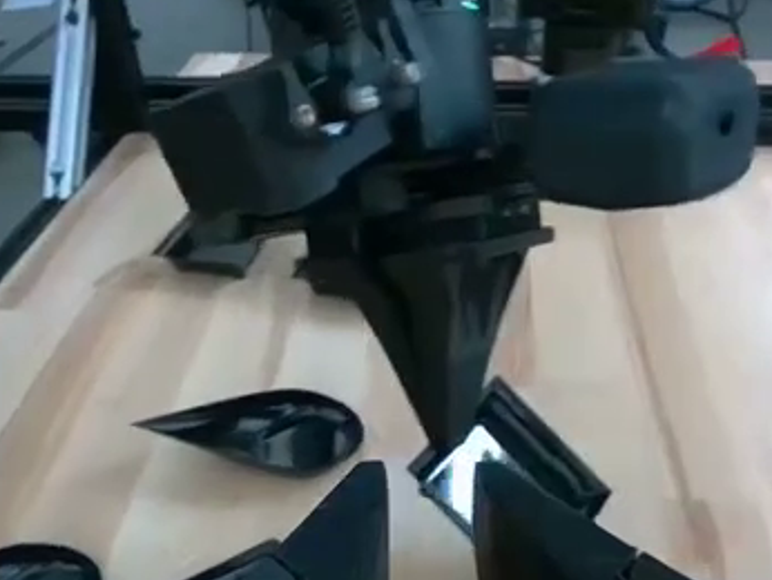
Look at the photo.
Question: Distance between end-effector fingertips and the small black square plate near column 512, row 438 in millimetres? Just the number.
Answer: 155

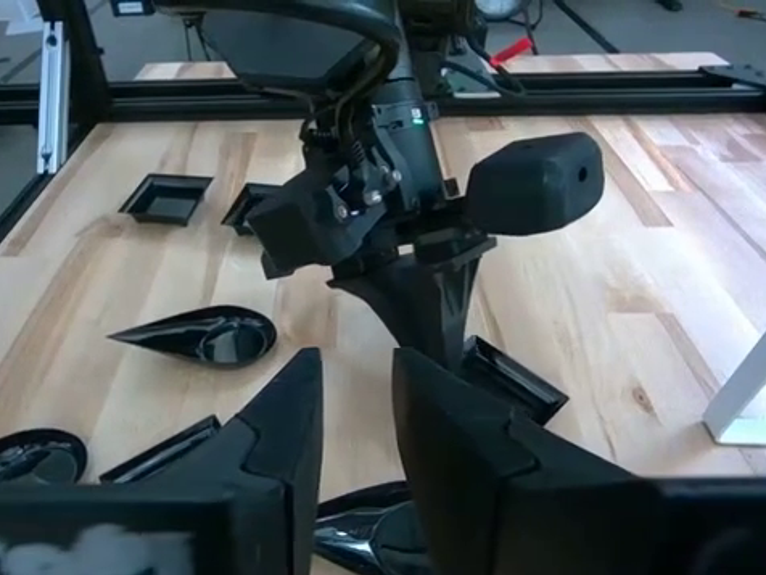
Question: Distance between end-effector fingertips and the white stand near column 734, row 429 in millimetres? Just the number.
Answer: 270

